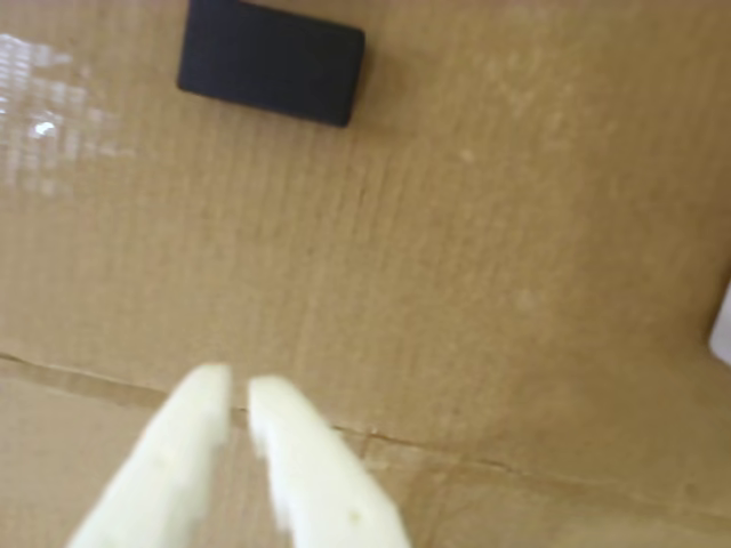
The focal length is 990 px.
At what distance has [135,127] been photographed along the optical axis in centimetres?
20.9

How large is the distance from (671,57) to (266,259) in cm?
9.7

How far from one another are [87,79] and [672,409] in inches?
5.94

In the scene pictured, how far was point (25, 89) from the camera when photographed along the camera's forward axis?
0.21 metres

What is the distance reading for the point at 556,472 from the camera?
233 mm

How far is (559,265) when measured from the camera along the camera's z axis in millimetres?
219

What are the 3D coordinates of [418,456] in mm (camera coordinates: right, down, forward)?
(12, 46, 228)

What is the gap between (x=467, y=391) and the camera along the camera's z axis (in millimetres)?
223

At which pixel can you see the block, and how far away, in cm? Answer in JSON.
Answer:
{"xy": [271, 59], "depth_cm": 19.2}

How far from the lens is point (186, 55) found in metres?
0.19

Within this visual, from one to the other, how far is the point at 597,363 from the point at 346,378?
0.06 m

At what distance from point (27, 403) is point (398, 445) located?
0.08 meters

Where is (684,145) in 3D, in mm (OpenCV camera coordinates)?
(69, -25, 215)

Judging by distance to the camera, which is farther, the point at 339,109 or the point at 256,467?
the point at 256,467

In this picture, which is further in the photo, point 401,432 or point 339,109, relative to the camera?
point 401,432

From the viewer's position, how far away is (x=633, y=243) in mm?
219

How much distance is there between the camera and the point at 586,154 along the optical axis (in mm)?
214

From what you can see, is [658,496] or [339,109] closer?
[339,109]
